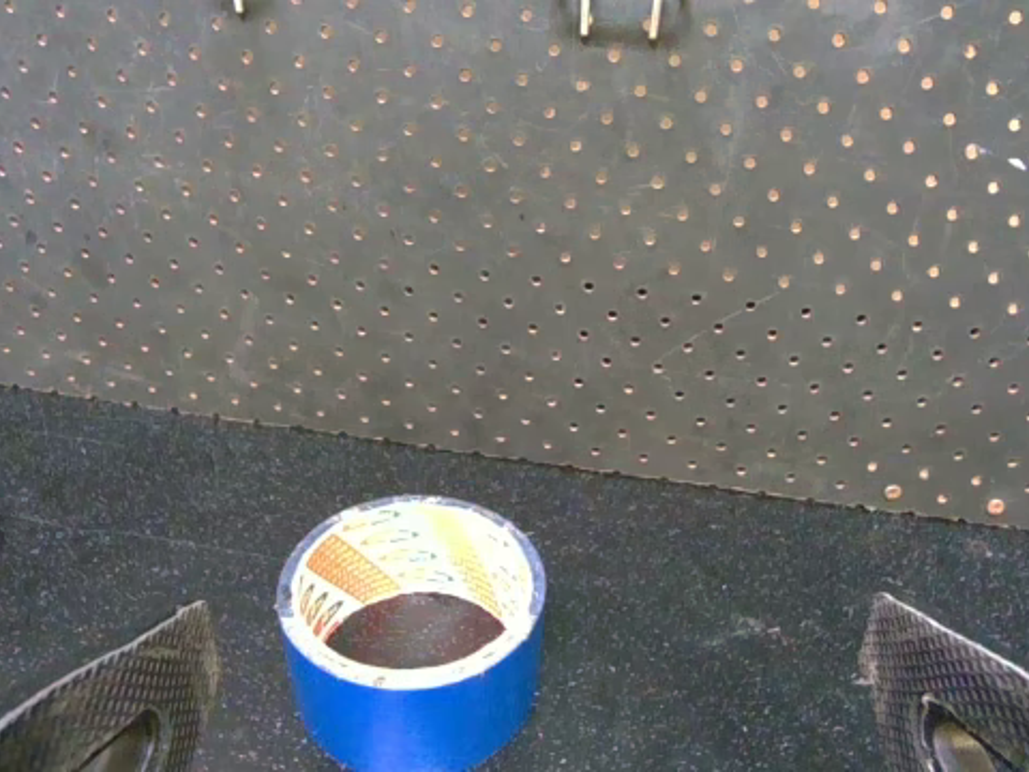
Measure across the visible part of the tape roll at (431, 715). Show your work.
Real span ≈ 8.0 cm
Edge pixels: (284, 632), (539, 632)
Apparent span = 539 − 284 = 255 px
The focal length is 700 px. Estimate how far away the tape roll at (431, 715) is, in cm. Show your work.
Distance from the camera = focal length × real span ÷ apparent span = 700 × 8.0 ÷ 255 = 22.0 cm
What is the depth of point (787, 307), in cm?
33.0
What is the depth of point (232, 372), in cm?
39.3
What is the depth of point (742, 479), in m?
0.374
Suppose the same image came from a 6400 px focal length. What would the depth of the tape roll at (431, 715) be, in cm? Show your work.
Distance from the camera = focal length × real span ÷ apparent span = 6400 × 8.0 ÷ 255 = 200.8 cm
